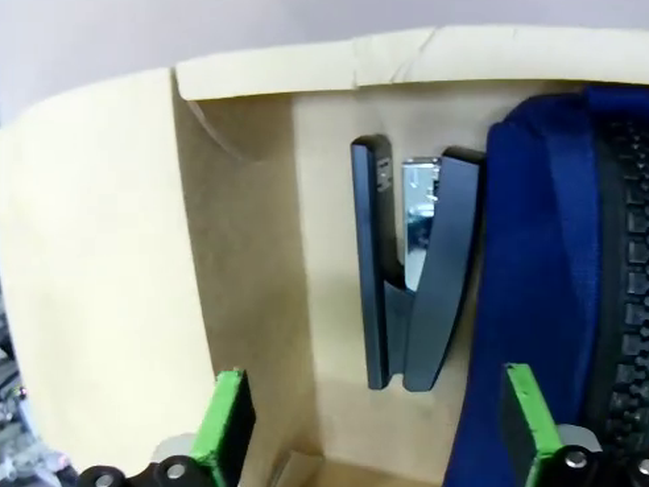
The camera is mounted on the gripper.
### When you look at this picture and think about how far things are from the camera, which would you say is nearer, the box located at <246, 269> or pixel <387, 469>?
The box located at <246, 269>, it seems.

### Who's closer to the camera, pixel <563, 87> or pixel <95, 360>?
Pixel <563, 87>.

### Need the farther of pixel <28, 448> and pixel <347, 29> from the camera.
Pixel <28, 448>, it's more distant.

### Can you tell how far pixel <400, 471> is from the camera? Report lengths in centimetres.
It's 26.6 cm away.

